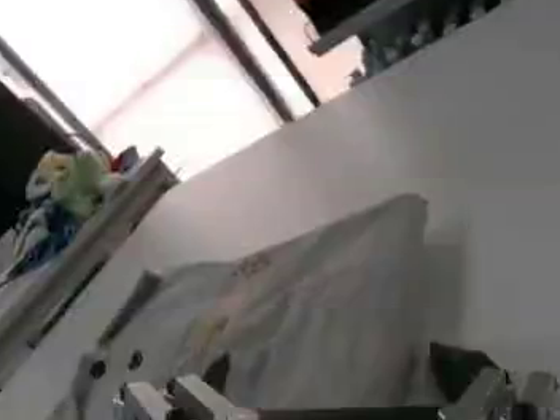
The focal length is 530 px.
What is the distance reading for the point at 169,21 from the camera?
243.0cm

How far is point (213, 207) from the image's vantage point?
59.2 centimetres

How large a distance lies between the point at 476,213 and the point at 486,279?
5.3cm

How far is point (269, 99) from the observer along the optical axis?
93.52 inches

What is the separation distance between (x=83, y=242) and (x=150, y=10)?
64.33 inches

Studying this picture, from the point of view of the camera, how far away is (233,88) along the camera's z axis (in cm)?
251.2

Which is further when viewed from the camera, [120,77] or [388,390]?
[120,77]

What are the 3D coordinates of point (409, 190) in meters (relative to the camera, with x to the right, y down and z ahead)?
(0.086, -0.013, 0.346)

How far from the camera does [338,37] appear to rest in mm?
1391

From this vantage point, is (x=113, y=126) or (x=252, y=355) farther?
(x=113, y=126)

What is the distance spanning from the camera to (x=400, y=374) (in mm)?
216

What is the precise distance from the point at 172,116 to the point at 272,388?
8.700ft

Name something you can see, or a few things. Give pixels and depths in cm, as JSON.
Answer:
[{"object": "shirt", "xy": [299, 307], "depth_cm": 29.5}]

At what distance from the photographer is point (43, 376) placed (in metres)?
0.519

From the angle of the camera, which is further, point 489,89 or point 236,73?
point 236,73

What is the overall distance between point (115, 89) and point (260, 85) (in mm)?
895

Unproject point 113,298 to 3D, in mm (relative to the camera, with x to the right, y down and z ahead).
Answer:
(-177, 96, 575)

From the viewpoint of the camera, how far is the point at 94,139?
3.138 meters
